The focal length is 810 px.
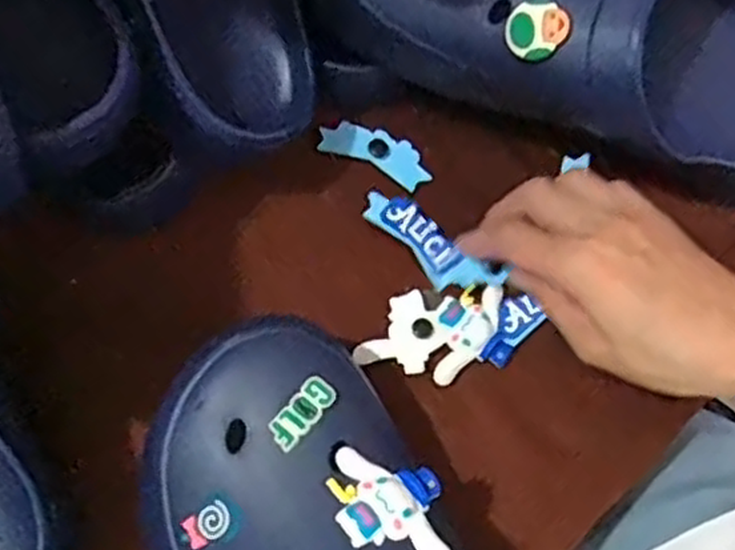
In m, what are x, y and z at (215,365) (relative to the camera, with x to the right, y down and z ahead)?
(-0.063, 0.037, 0.336)

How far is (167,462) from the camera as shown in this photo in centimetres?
33.0

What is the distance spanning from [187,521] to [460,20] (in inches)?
9.56

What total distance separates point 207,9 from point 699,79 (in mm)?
259

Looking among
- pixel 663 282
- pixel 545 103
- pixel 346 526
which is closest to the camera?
pixel 346 526

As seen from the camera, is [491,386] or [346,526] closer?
[346,526]

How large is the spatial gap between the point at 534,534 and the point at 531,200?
0.16 metres

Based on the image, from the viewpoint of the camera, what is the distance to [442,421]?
0.40m

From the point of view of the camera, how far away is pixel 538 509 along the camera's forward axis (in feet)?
1.28

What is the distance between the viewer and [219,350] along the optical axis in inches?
13.31

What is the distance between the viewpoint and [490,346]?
408 millimetres

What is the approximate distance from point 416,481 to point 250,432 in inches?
2.73

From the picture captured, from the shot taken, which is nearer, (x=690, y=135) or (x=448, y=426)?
(x=448, y=426)

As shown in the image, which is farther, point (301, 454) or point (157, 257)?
point (157, 257)

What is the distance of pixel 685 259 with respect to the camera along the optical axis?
353mm

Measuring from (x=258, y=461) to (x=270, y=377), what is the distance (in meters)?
0.03

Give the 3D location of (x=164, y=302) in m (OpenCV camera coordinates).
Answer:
(-0.109, 0.015, 0.439)

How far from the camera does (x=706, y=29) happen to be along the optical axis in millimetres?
426

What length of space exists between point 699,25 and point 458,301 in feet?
0.64

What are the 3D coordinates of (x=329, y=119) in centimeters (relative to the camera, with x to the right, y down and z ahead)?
(-2.1, -8.7, 45.6)

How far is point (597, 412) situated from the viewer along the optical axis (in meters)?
0.40

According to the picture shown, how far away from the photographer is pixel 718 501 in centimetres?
48.4

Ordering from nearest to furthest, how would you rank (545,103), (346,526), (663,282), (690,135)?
(346,526) < (663,282) < (545,103) < (690,135)
